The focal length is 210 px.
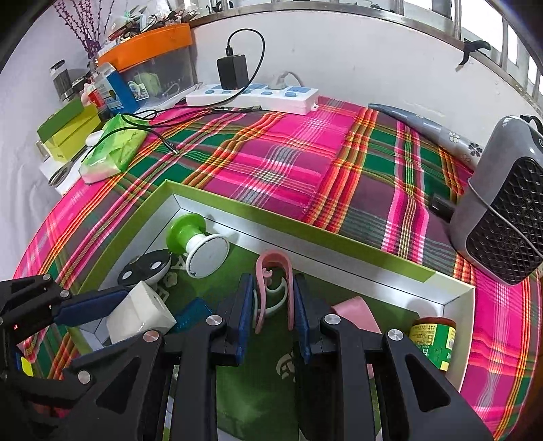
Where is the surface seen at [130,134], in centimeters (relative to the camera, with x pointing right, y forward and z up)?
(-21.9, 24.9, 14.7)

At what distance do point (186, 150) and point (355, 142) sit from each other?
0.211 meters

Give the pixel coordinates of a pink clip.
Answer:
[273, 271]

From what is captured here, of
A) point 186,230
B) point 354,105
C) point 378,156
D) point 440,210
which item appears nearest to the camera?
point 186,230

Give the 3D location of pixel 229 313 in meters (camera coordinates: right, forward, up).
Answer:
(-0.017, 0.082, -0.037)

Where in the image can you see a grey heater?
(503, 210)

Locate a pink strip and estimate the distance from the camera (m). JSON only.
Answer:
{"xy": [355, 314], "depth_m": 0.096}

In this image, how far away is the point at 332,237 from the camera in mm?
111

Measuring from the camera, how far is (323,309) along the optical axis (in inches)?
3.38

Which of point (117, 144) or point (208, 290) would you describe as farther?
point (117, 144)

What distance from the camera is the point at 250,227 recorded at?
143mm

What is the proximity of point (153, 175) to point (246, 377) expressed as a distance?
22.6cm

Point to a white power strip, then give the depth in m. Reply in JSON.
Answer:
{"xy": [251, 95], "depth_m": 0.286}

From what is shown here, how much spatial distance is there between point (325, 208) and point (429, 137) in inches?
9.69

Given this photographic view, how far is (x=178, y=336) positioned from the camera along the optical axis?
0.229ft

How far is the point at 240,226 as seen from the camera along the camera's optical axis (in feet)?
0.487

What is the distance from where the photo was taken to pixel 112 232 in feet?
0.558

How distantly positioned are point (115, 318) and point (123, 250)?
57 mm

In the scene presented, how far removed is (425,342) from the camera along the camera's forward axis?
0.245ft

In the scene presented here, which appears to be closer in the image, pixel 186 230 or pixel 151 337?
pixel 151 337

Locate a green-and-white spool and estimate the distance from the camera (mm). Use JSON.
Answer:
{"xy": [196, 241], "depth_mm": 122}

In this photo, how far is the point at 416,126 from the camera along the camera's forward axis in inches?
9.48

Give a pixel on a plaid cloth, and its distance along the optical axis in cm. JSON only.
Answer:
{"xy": [288, 163], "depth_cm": 19.8}
